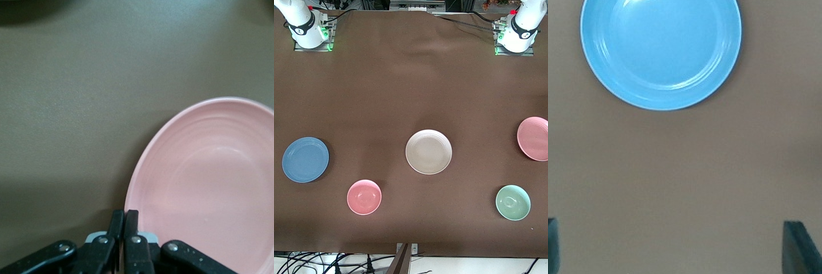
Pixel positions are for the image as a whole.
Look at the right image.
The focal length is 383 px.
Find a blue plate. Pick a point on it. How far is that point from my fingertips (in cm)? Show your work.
Where the fingertips would meet: at (674, 230), depth: about 16.4 cm
Blue plate: at (662, 28), depth: about 48.5 cm
Ahead = object depth - fingertip depth = 48.5 - 16.4 = 32.1 cm
Right of the fingertips: about -3.6 cm
Down from the fingertips: about -14.0 cm
Straight-line distance = sqrt(ahead^2 + right^2 + down^2) = sqrt(32.1^2 + (-3.6)^2 + (-14.0)^2) = 35.2 cm
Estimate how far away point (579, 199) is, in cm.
54.8
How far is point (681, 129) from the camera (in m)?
0.517
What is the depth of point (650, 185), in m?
0.536
